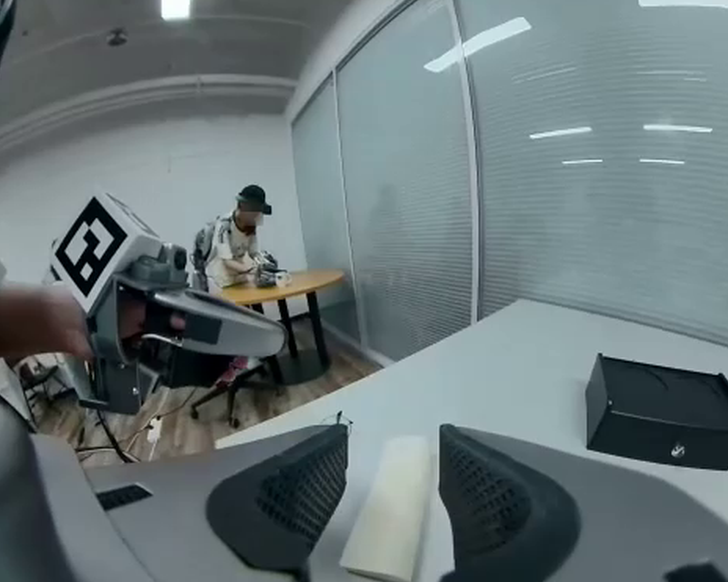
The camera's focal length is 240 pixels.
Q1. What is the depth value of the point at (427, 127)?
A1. ~1101 millimeters.

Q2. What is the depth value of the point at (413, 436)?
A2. ~301 millimeters.

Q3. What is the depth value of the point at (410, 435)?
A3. ~311 millimeters.

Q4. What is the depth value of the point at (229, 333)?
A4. ~161 millimeters.

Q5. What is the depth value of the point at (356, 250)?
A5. ~1947 millimeters.

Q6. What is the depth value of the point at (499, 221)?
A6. ~892 millimeters.

